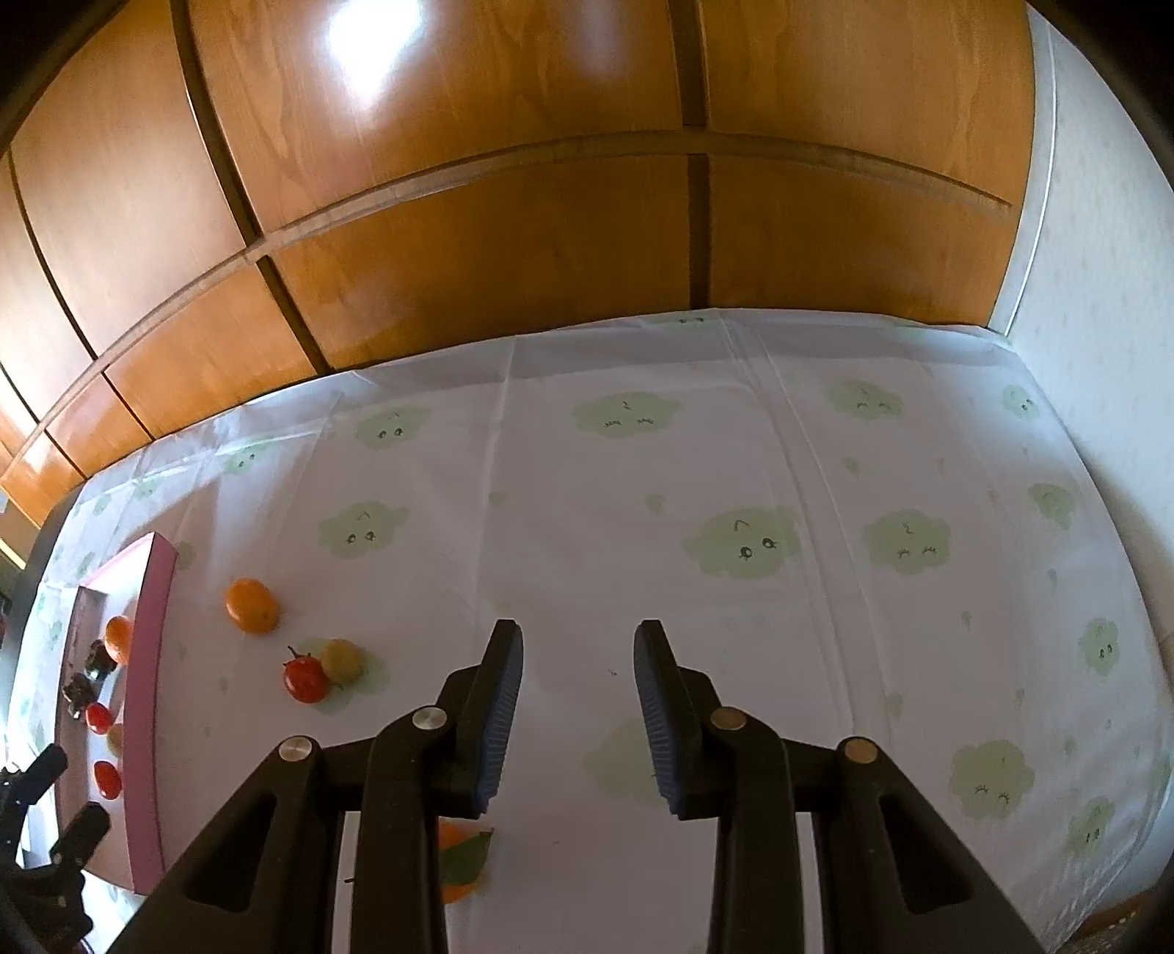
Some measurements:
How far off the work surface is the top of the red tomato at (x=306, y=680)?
2.0 centimeters.
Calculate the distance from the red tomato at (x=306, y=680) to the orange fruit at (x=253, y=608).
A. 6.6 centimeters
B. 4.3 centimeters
A
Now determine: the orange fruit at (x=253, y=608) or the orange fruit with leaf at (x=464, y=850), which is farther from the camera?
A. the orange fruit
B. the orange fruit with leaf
A
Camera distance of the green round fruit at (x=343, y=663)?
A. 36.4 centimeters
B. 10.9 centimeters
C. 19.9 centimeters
C
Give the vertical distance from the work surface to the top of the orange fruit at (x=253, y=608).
2.8 centimeters.
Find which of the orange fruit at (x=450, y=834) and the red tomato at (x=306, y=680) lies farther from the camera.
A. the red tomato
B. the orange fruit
A
